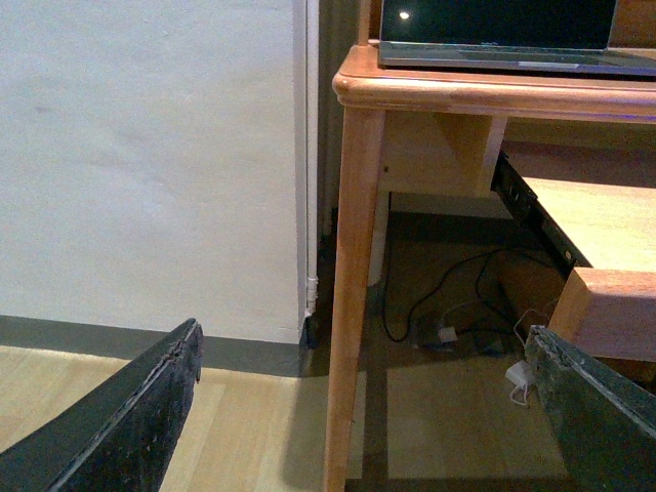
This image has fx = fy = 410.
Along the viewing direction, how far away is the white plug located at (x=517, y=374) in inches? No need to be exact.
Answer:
41
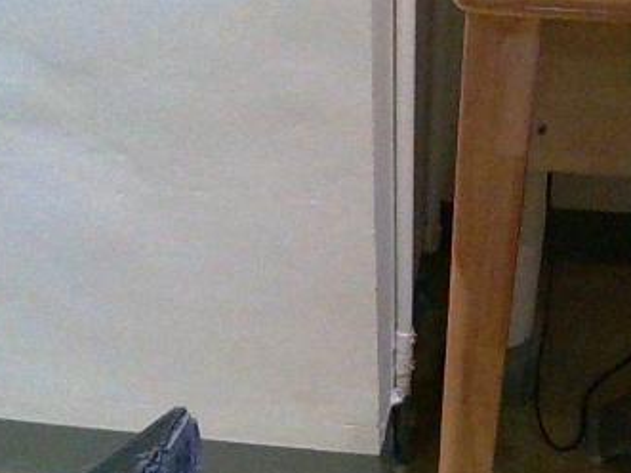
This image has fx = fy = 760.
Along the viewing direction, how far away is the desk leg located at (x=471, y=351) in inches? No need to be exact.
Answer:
18
